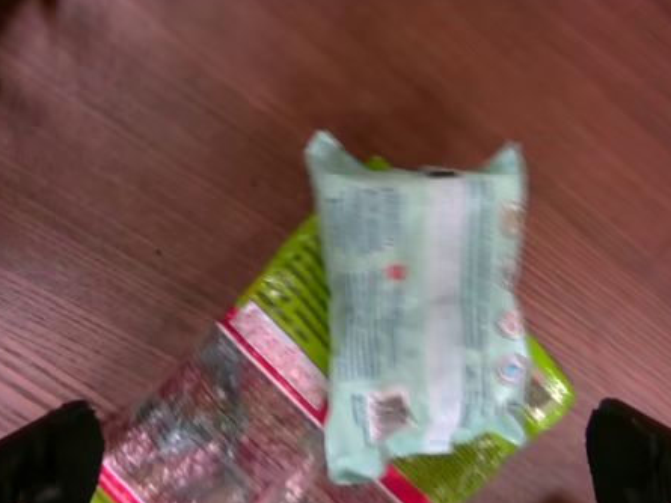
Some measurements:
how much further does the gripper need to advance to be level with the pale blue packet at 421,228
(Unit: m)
0.082 meters
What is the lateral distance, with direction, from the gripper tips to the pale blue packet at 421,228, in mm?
26 millimeters to the right
